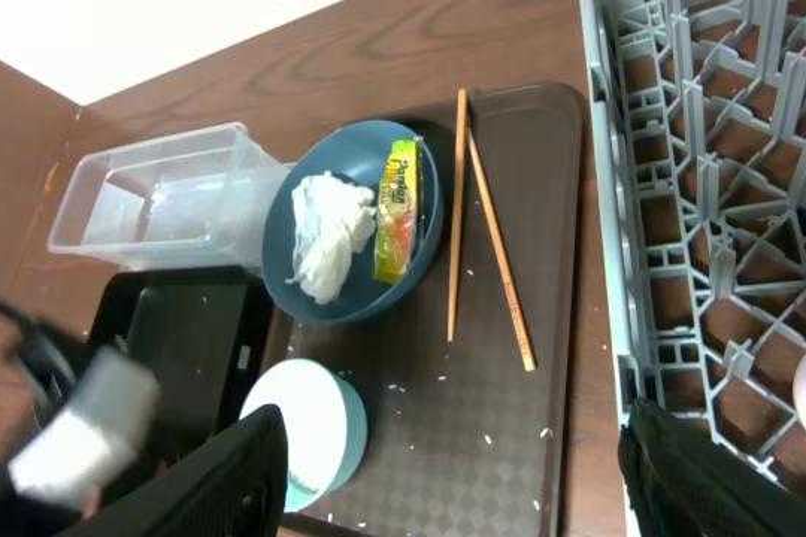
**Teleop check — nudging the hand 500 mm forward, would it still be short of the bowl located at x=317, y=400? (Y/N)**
N

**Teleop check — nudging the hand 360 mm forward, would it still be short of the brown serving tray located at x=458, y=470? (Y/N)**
N

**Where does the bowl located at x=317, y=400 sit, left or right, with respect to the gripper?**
The answer is left.

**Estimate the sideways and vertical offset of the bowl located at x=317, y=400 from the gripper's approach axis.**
It's 118 mm left and 220 mm down in the gripper's frame.

